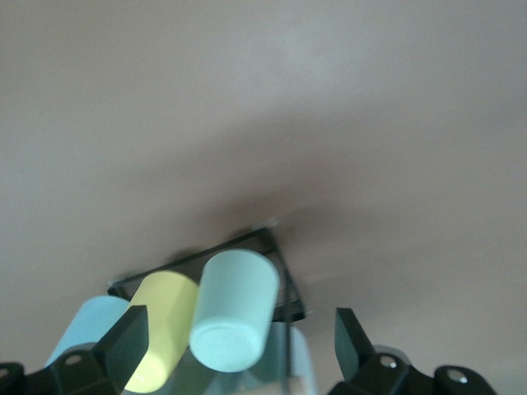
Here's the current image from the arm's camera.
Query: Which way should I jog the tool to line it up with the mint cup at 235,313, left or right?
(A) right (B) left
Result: (B) left
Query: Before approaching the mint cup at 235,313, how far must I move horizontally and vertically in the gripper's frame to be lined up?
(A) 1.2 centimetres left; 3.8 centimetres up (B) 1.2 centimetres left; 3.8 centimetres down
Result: (B) 1.2 centimetres left; 3.8 centimetres down
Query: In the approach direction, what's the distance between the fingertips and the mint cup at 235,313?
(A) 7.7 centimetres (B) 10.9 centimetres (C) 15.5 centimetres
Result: (A) 7.7 centimetres
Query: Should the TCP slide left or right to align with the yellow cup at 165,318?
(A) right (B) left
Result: (B) left
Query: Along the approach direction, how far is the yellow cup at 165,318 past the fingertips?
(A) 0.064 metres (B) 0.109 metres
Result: (B) 0.109 metres
